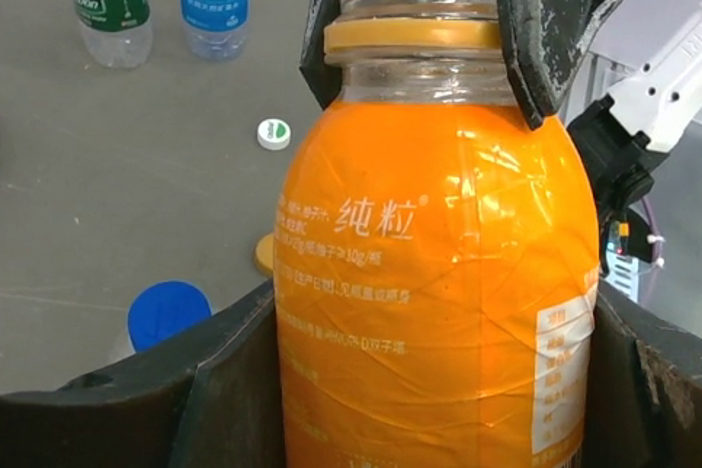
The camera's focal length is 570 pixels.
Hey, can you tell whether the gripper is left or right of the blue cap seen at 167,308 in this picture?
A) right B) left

A)

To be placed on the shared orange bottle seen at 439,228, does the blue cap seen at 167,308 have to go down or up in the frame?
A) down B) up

B)

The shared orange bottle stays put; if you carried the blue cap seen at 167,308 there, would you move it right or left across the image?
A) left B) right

B)

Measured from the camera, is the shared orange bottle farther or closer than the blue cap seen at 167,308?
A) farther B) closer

B)

